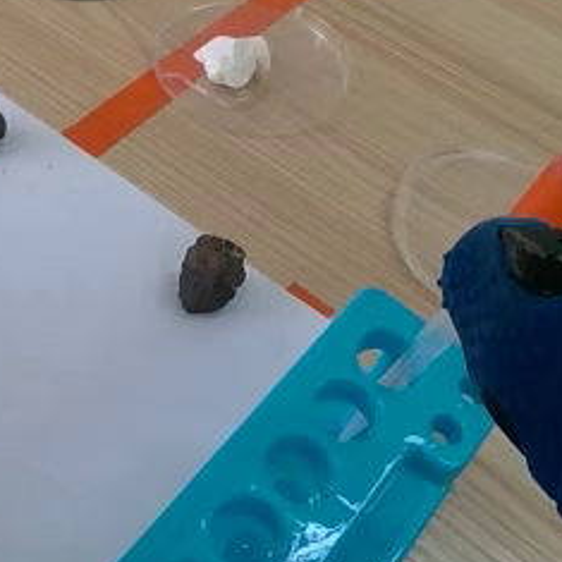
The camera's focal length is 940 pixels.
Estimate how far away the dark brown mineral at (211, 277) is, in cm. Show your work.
Physical size ~ 2.8 cm
Edge pixels: (203, 311), (222, 236)
Apparent size = sqrt((222 - 203)**2 + (311 - 236)**2) = 77 px
Distance = focal length * physical size / apparent size = 940 * 2.8 / 77 = 34.2 cm
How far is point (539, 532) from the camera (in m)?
0.305
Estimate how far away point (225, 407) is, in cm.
32.1
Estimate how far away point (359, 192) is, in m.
0.394
